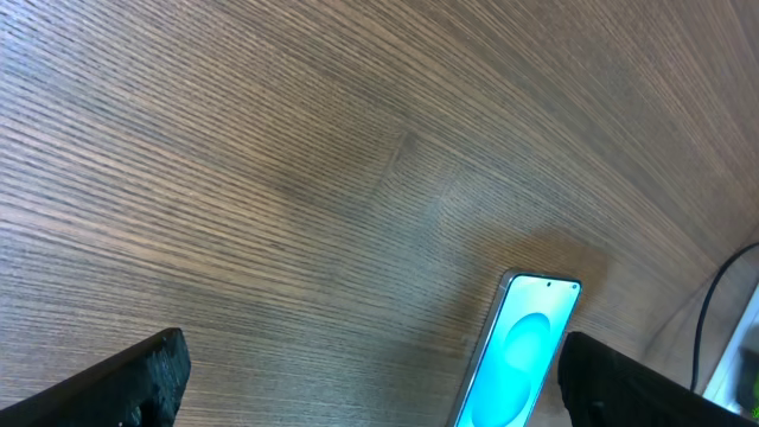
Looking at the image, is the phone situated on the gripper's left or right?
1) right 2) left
1) right

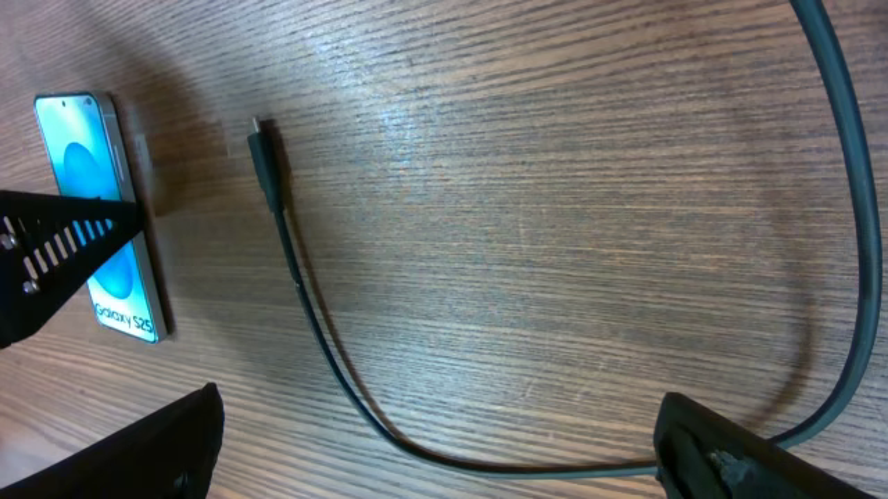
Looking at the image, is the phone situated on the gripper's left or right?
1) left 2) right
1) left

